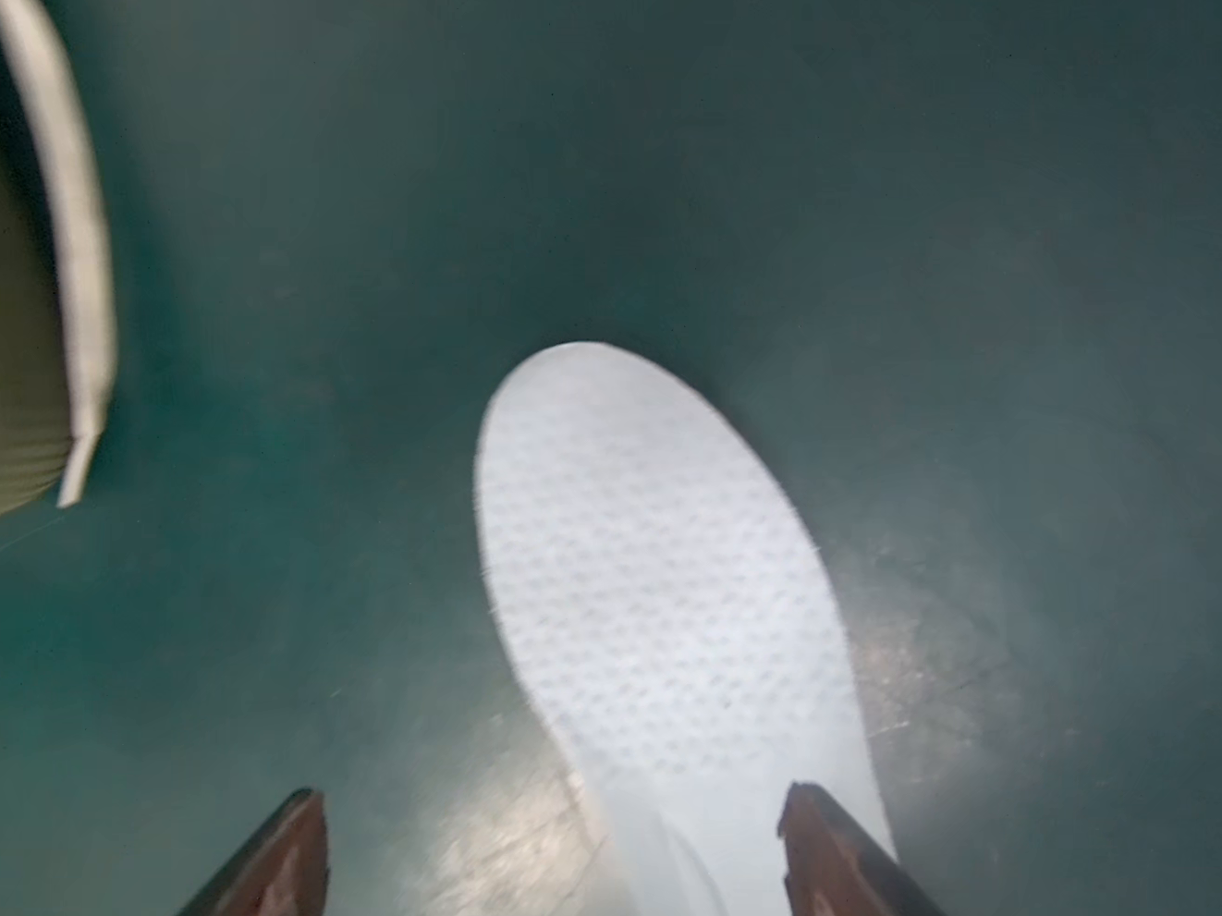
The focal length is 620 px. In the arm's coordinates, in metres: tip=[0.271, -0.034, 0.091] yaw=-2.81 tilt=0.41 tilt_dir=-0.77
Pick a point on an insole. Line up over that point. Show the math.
Insole: pixel (652, 568)
Spot straight below the gripper: (589, 644)
Offset right in the picture ≈ 0.016 m
Offset up in the picture ≈ 0.020 m
Picture right, in the arm's axes = (cos(yaw), sin(yaw)) = (cos(-2.81), sin(-2.81)) = (-0.946, -0.326)
Picture up, in the arm's axes = (-sin(yaw), cos(yaw)) = (0.326, -0.946)
Move = offset right × picture right + offset up × picture up = 0.016 × (-0.946, -0.326) + 0.020 × (0.326, -0.946) = (-0.009, -0.024) m
Target = tip + move = (0.271, -0.034) + (-0.009, -0.024) = (0.262, -0.058) m
Distance to move = √((-0.009)² + (-0.024)²) = 0.026 m
Lined up already (within 0.02 m)? 0.026 ≥ 0.02, so no
